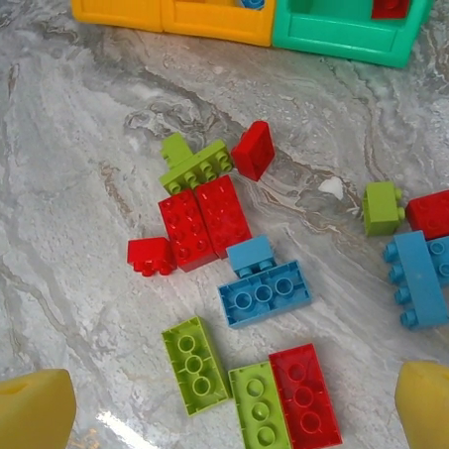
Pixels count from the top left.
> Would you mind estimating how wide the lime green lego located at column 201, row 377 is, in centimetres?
approx. 3.4 cm
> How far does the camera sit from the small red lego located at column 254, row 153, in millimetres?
approx. 309 mm
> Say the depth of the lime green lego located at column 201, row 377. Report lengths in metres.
approx. 0.274 m
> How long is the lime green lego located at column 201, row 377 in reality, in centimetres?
approx. 6.3 cm
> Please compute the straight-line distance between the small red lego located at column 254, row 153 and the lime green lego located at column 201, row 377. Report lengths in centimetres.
approx. 17.5 cm
